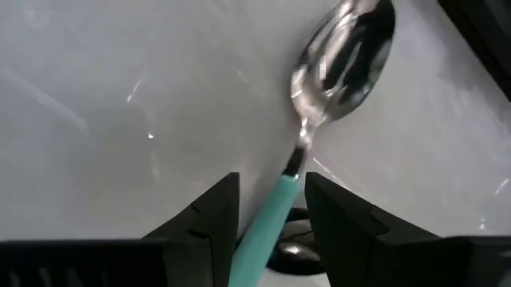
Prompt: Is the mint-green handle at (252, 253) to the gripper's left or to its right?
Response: left

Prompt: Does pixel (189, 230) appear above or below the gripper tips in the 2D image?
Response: below

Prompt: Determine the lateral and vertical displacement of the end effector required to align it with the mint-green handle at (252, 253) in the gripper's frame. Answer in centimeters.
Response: 1.2 left, 4.3 down

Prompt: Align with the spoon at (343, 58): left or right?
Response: right

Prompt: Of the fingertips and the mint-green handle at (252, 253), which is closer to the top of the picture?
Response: the fingertips

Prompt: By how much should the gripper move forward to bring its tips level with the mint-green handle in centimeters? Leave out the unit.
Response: 0.8

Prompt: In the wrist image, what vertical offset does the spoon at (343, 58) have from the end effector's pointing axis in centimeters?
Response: 5.0 up

